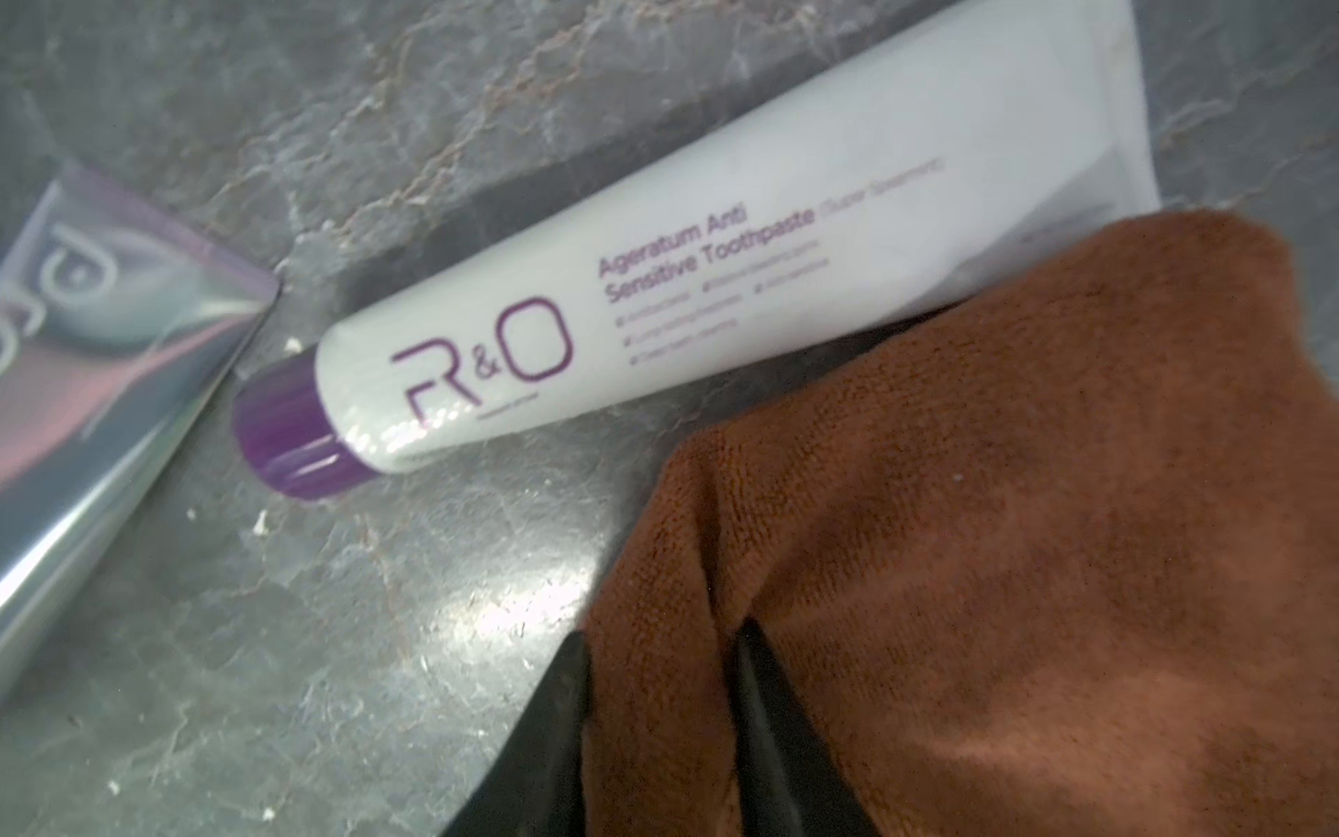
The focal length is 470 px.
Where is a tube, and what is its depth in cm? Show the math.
Pixel: (936, 164)
Opposite edges: (259, 474), (1140, 68)
Size in pixels = sqrt((1140 - 259)^2 + (474 - 68)^2) = 970 px
Actual size ≈ 17.4 cm
Depth = focal length * actual size / size in pixels = 470 * 17.4 / 970 = 8.4 cm
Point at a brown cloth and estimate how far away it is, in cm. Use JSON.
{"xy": [1020, 533], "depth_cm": 8.7}
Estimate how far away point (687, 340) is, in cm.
8.6
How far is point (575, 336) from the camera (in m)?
0.08
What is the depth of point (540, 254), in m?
0.08
